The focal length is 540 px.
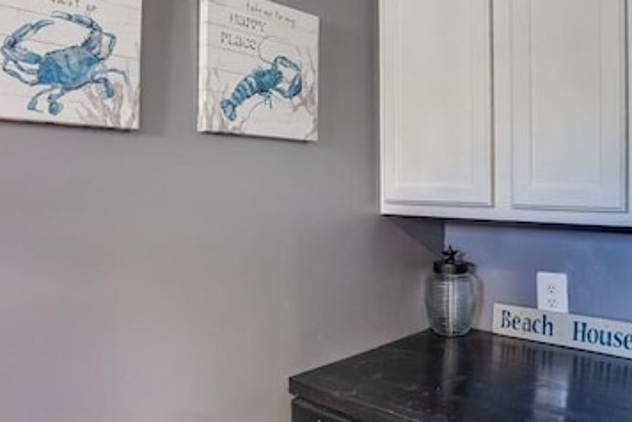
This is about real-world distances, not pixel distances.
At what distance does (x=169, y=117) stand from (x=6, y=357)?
0.58 meters

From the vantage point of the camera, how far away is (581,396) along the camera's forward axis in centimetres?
127

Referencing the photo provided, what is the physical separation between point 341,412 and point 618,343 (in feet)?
2.84

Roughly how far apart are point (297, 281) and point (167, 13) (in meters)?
0.76

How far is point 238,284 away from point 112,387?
36 centimetres

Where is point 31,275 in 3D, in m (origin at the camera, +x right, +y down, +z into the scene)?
(-0.53, 0.12, 1.10)

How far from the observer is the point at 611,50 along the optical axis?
119cm

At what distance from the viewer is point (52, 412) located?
1130mm

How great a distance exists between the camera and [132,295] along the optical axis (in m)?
1.23

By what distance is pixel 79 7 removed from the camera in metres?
1.13

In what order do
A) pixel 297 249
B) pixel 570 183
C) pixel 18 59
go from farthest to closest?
1. pixel 297 249
2. pixel 570 183
3. pixel 18 59

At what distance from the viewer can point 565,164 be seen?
51.2 inches

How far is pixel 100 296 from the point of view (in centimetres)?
119

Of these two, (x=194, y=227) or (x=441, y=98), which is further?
(x=441, y=98)

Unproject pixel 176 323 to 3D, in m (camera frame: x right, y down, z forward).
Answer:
(-0.31, 0.26, 1.30)

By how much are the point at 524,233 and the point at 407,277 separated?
0.43 metres

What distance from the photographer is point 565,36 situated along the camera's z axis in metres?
1.28

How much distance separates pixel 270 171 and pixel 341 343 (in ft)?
1.90

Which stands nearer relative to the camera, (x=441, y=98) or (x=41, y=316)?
(x=41, y=316)

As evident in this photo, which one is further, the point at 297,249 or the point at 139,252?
the point at 297,249

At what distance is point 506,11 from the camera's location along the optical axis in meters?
1.39

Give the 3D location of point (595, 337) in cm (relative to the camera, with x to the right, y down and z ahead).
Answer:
(87, 40, 158)

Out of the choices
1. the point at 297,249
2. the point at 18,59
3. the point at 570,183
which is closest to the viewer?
the point at 18,59
